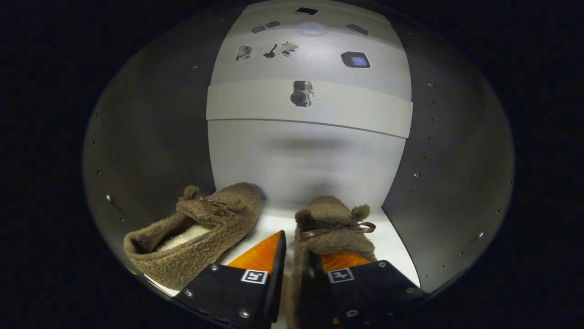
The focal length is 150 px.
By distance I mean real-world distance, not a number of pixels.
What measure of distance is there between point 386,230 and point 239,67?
14.59 inches

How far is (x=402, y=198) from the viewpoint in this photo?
187 millimetres

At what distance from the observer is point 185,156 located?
6.72 inches

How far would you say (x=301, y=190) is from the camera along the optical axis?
0.811 feet

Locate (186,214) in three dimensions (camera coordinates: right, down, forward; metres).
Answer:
(-0.112, 0.051, 0.116)

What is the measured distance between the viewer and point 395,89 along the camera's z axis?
155 mm

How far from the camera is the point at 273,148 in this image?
8.55 inches

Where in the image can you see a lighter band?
[255, 103]

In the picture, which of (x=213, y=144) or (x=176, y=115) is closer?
(x=176, y=115)

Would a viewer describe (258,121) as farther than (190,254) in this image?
Yes

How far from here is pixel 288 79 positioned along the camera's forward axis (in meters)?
0.17

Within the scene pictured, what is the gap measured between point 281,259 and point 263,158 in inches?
6.67

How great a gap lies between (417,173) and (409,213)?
2.61 inches

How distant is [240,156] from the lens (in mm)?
228

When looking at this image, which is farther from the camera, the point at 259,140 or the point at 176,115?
the point at 259,140

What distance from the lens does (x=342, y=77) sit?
161 mm

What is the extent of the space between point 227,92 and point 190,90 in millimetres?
61

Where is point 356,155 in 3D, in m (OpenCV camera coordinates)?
(0.090, -0.026, 0.210)
